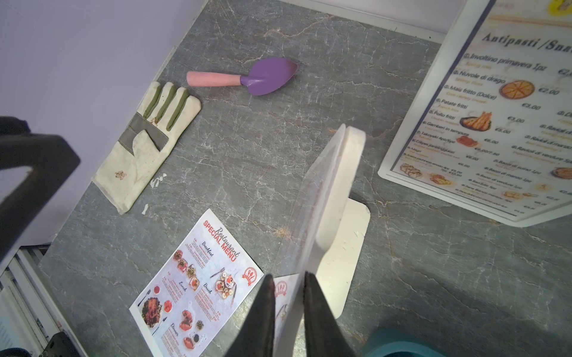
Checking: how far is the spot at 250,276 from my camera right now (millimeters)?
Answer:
Approximately 300 mm.
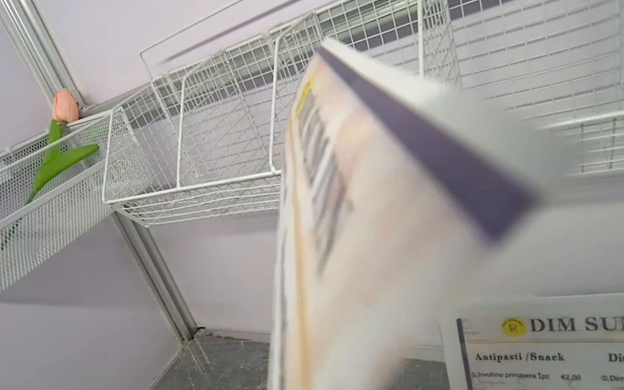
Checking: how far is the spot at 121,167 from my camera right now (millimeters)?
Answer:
Approximately 534 mm.
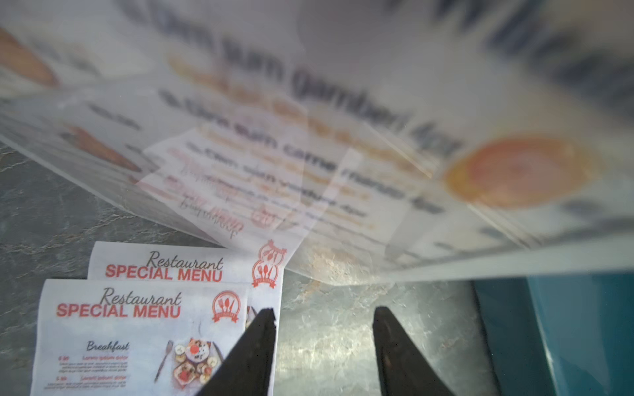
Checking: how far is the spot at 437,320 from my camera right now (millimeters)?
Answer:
Approximately 197 mm.
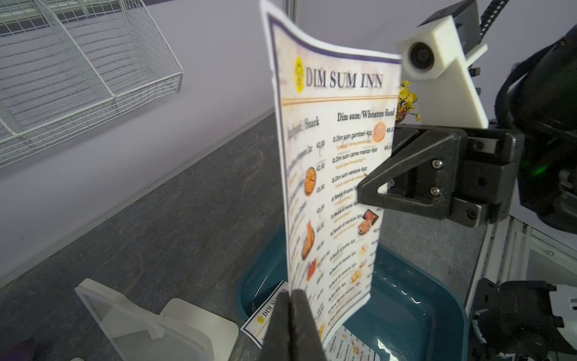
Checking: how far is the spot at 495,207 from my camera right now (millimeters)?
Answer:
Approximately 154 mm.
